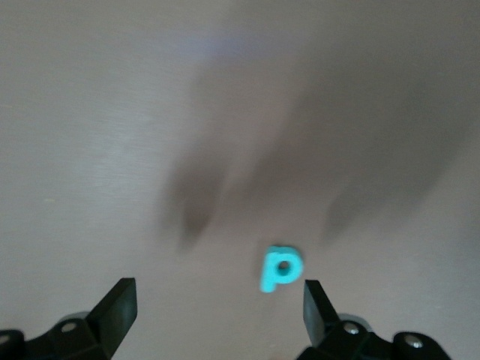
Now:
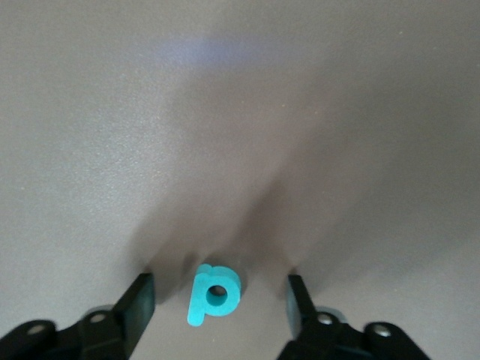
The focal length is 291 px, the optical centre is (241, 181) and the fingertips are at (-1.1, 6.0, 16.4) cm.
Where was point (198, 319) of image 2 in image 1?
[269, 287]
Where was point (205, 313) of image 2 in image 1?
[275, 282]
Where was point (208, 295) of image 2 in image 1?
[277, 268]
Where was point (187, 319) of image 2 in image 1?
[260, 287]
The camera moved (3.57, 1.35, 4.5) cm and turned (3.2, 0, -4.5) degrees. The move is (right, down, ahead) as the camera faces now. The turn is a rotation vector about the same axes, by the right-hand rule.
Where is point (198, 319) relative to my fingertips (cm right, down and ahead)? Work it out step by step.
Same point in image 1: (269, 287)
Lens distortion: small
Without the rotation = (269, 287) rotated by (-3.2, 0, 4.5) degrees = (260, 308)
Parallax in x = 260 - 198 = 62 px
Pixels from centre = 260 - 241 = 19 px
Depth = (focal length * move right - pixels from centre * move ahead) / parallax = (291 * 3.57 - 19 * 4.5) / 62 = (1038.87 - 85.5) / 62 = 953.37 / 62 = 15.4 cm
Right of the camera = (x - centre x) * depth / focal length = (198 - 241) * 15.4 / 291 = -2.3 cm
Down from the camera = (y - centre y) * depth / focal length = (319 - 181) * 15.4 / 291 = 7.3 cm
Offset = (right, down, depth) - fingertips = (-2.3, 7.3, 15.4) - (-1.1, 6.0, 16.4) = (-1.2, 1.3, -1.0) cm
If I closed now, would that point be between the fingertips? maybe
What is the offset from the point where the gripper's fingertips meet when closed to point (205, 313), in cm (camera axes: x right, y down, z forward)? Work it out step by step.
Same point in image 1: (275, 282)
Lens distortion: small
Without the rotation = (275, 282) rotated by (-3.2, 0, 4.5) degrees = (267, 303)
Parallax in x = 267 - 205 = 62 px
Pixels from centre = 267 - 241 = 26 px
Depth = (focal length * move right - pixels from centre * move ahead) / parallax = (291 * 3.57 - 26 * 4.5) / 62 = (1038.87 - 117) / 62 = 921.87 / 62 = 14.9 cm
Right of the camera = (x - centre x) * depth / focal length = (205 - 241) * 14.9 / 291 = -1.8 cm
Down from the camera = (y - centre y) * depth / focal length = (313 - 181) * 14.9 / 291 = 6.8 cm
Offset = (right, down, depth) - fingertips = (-1.8, 6.8, 14.9) - (-1.1, 6.0, 16.4) = (-0.7, 0.8, -1.5) cm
If I closed now, would that point be between the fingertips? yes
